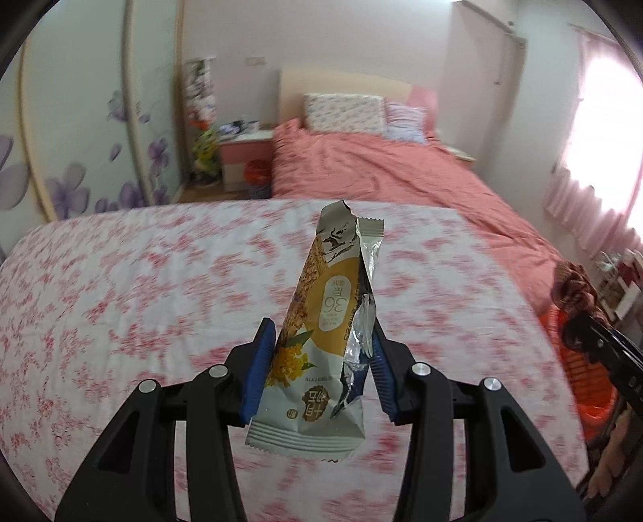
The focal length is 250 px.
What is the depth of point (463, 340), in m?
0.245
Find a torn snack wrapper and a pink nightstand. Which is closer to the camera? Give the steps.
Torn snack wrapper: pixel (309, 415), depth: about 7.8 cm
Pink nightstand: pixel (237, 151), depth: about 171.9 cm
Compare the depths: 7.8 < 171.9
Closer: torn snack wrapper
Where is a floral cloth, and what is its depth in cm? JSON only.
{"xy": [110, 301], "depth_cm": 23.3}
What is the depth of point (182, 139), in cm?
179.3
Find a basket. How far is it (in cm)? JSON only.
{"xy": [257, 176], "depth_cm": 167.1}
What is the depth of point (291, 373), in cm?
8.9
